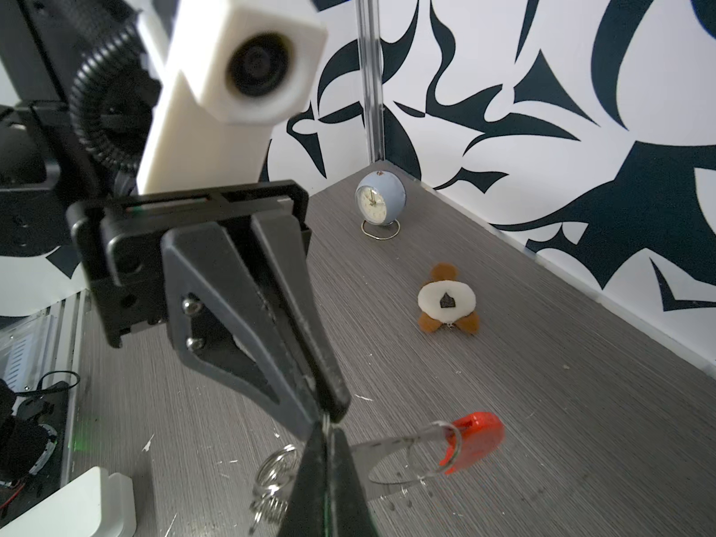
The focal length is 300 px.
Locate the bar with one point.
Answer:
(474, 442)

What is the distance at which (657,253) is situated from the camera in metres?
0.40

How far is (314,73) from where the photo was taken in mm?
90

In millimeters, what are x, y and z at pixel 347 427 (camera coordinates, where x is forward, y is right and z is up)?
(364, -15, -182)

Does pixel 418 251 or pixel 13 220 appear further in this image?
pixel 418 251

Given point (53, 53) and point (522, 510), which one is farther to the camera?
point (522, 510)

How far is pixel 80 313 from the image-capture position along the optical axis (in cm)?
54.2

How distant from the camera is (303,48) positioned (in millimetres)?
83

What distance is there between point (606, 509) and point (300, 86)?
41.7 cm

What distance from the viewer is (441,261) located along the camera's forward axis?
0.52 m

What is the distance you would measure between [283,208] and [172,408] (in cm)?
40.7

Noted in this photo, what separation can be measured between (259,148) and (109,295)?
81 millimetres

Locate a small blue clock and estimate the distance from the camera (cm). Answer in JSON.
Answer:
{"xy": [379, 199], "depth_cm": 52.5}

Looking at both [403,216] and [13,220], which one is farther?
[403,216]

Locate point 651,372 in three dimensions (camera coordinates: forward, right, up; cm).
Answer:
(37.5, 33.1, -11.1)

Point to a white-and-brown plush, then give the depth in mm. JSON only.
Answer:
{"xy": [446, 300], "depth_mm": 424}

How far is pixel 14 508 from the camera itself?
332 millimetres

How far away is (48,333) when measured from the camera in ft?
1.70

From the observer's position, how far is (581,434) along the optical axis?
341 mm

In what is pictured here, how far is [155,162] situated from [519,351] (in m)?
0.43
